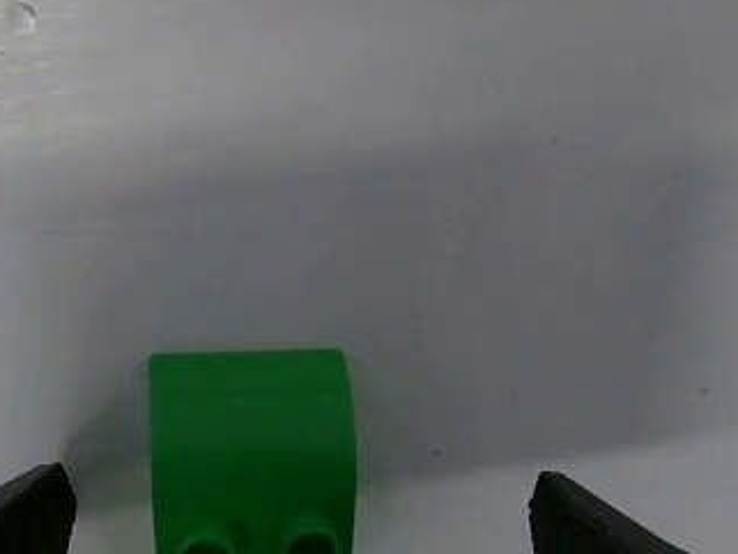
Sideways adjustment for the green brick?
0.6 cm to the left.
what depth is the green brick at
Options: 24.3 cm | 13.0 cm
13.0 cm
